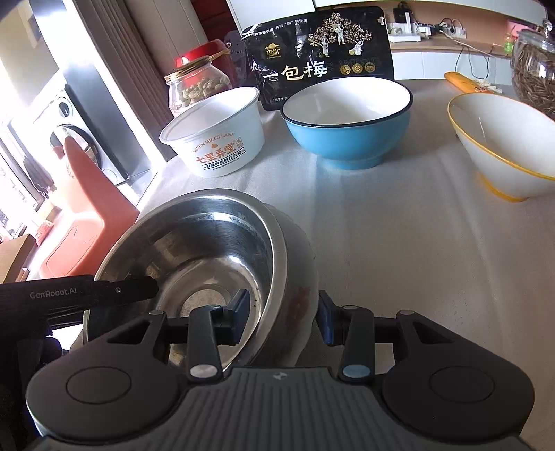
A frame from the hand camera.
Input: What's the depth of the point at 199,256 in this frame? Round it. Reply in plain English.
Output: 7 inches.
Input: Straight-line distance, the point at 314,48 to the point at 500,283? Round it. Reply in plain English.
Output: approx 16 inches
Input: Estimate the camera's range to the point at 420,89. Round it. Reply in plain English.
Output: Roughly 14 inches from the viewpoint.
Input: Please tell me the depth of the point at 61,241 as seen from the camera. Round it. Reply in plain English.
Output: Maybe 26 inches.
